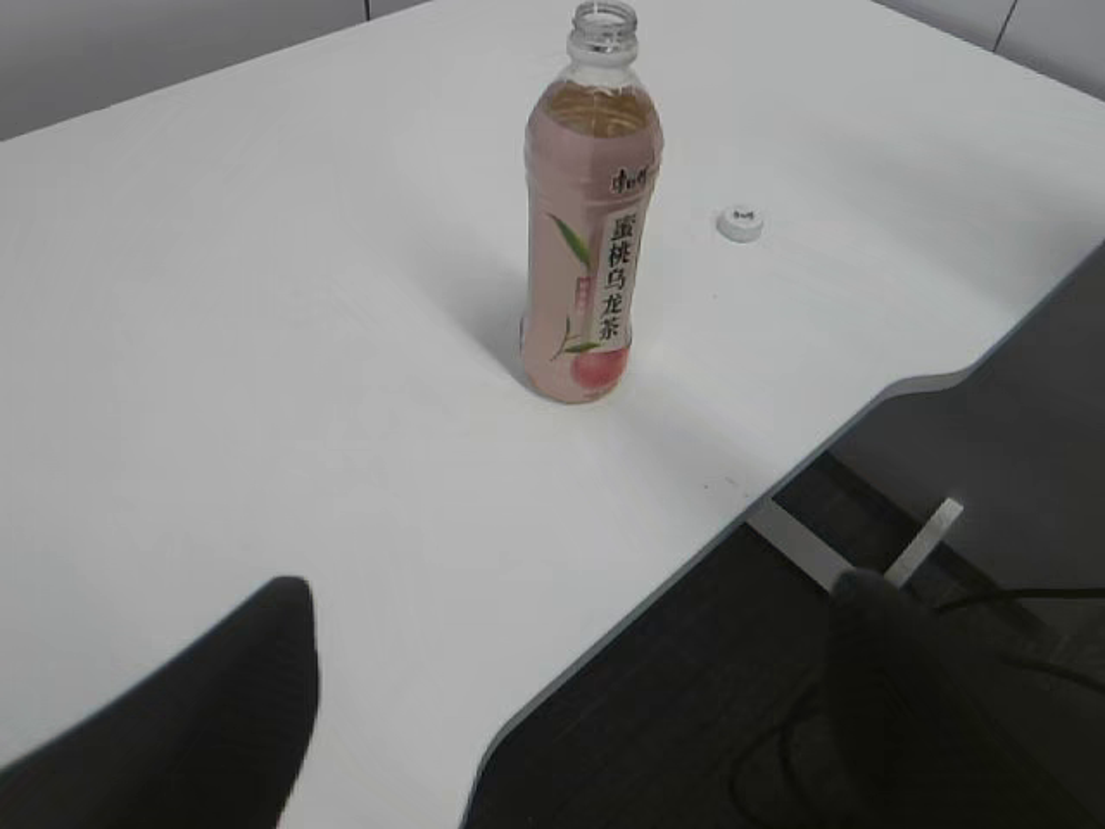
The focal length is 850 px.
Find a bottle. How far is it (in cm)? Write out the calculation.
Position in the image: (593, 225)
Edges: (529, 200), (649, 203)
Size in the image = √((649 - 529)² + (203 - 200)²) = 120 px
Physical size ≈ 5.4 cm
Distance = focal length · physical size / size in the image = 850 · 5.4 / 120 = 38.2 cm
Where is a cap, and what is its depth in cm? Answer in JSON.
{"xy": [741, 220], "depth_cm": 56.5}
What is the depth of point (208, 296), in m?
0.511
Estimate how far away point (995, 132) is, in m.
0.678
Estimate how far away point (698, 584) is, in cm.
123.2
